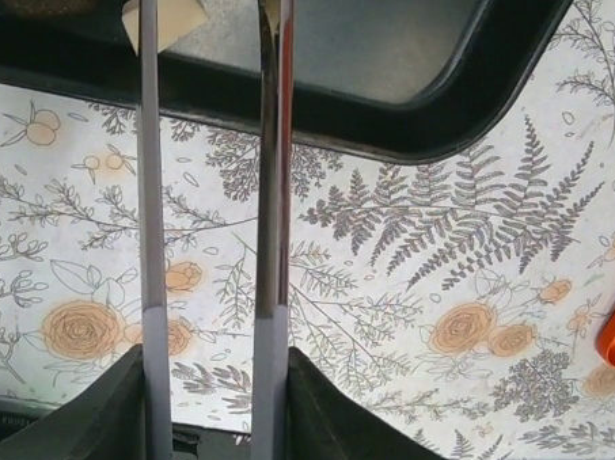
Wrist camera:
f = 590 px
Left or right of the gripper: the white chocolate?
I'd say left.

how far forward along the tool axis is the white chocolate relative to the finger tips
About 10.2 centimeters, forward only.

